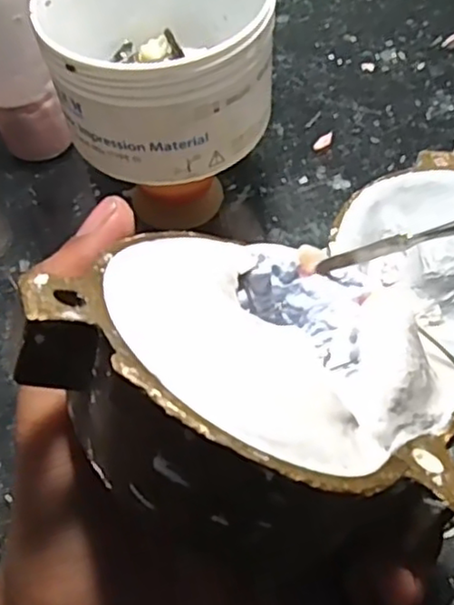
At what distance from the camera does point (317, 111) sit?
36.5 centimetres

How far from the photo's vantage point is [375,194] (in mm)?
290

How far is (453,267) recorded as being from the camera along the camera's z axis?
0.861 feet

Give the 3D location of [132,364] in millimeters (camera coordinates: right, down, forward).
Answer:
(-17, 11, 120)

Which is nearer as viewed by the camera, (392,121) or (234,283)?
(234,283)

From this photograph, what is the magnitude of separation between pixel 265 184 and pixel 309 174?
24 millimetres

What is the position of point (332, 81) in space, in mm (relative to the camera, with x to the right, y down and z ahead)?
(60, -127, 380)

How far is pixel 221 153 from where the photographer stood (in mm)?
267

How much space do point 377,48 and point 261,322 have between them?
0.281 meters

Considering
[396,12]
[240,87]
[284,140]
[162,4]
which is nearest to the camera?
[240,87]

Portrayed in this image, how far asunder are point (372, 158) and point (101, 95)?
0.528ft

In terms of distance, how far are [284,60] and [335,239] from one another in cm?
16.4

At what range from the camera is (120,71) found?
8.97 inches

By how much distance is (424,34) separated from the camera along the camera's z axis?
15.67 inches

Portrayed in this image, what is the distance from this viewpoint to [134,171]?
26.7 cm

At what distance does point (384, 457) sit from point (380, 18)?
0.355 meters

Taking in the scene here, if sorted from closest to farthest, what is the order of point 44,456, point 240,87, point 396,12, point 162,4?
point 44,456, point 240,87, point 162,4, point 396,12

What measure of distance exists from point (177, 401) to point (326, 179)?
0.803ft

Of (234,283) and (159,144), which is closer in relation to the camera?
(234,283)

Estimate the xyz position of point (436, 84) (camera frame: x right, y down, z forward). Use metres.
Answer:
(0.119, -0.124, 0.376)

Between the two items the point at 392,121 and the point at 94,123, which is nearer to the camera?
the point at 94,123

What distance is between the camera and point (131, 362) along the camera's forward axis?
120 mm

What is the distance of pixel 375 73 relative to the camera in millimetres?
380
